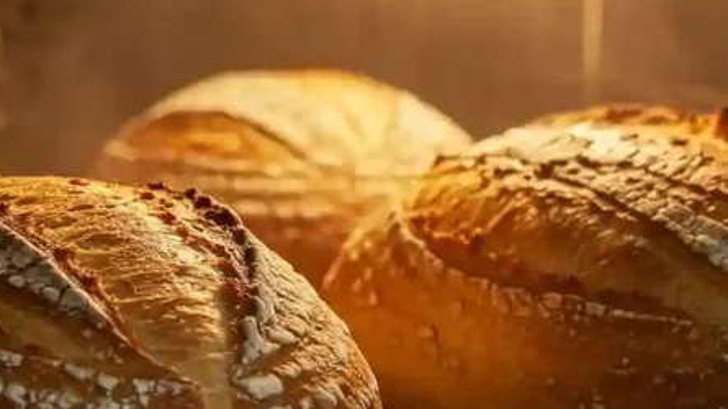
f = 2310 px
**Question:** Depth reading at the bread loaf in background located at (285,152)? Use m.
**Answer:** 1.29 m

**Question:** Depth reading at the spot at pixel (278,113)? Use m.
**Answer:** 1.31 m

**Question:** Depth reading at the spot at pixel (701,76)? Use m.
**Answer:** 1.41 m

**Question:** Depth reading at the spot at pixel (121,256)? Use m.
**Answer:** 1.00 m

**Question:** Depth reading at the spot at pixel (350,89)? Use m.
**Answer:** 1.36 m

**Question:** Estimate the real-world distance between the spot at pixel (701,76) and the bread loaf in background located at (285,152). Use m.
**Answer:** 0.28 m

